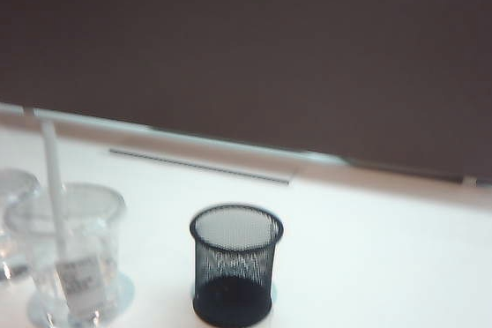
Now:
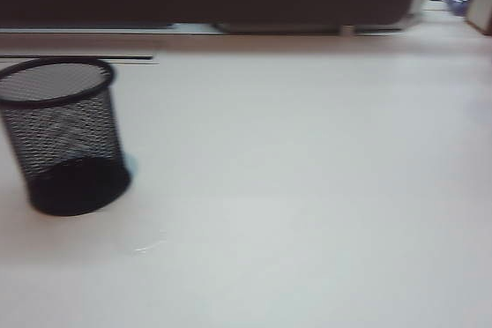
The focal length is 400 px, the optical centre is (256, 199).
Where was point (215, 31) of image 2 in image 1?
[343, 162]
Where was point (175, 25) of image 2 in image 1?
[307, 152]
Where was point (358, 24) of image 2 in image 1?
[479, 177]
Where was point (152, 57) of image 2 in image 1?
[288, 182]
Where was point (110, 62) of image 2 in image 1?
[254, 181]
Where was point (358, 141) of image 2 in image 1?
[475, 309]
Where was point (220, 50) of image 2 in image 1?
[346, 183]
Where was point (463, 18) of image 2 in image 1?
out of view
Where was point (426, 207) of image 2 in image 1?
out of view
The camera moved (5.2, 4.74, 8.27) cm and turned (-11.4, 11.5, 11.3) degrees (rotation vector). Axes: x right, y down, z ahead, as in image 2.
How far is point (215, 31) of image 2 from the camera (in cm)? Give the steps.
Same point in image 1: (343, 162)
Lens distortion: small
Corrected for the turn = (343, 162) rotated by (11.4, -11.5, -11.3) degrees = (246, 72)
Parallax in y = 72 - 31 = 41 px
Pixels from centre = 72 - 199 = -127 px
Depth = (focal length * move down - pixels from centre * move ahead) / parallax = (400 * 4.74 - (-127) * 8.27) / 41 = (1896 - (-1050.29)) / 41 = 2946.29 / 41 = 71.9 cm
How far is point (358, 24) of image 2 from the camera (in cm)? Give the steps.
Same point in image 1: (479, 177)
Lens distortion: small
Corrected for the turn = (479, 177) rotated by (11.4, -11.5, -11.3) degrees = (374, 66)
Parallax in y = 66 - 24 = 42 px
Pixels from centre = 66 - 199 = -133 px
Depth = (focal length * move down - pixels from centre * move ahead) / parallax = (400 * 4.74 - (-133) * 8.27) / 42 = (1896 - (-1099.91)) / 42 = 2995.91 / 42 = 71.3 cm
